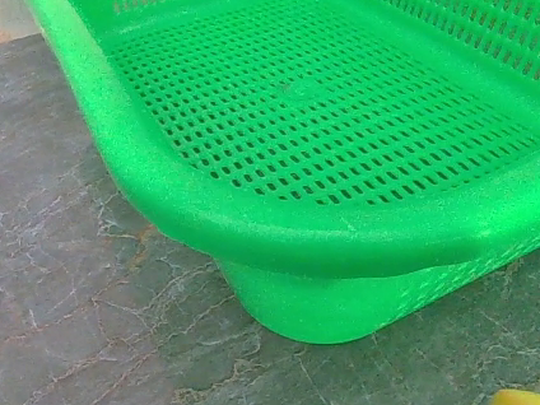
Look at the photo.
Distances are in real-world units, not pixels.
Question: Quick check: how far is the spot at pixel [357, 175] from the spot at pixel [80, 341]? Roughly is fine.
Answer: around 15 centimeters

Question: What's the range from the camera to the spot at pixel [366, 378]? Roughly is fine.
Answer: around 17 centimeters

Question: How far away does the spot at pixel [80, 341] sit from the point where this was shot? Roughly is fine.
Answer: around 19 centimeters

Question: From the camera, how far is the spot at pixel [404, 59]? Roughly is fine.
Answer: around 33 centimeters

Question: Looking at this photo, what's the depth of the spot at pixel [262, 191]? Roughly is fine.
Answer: around 24 centimeters

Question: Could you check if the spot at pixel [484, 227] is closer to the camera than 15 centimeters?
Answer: yes

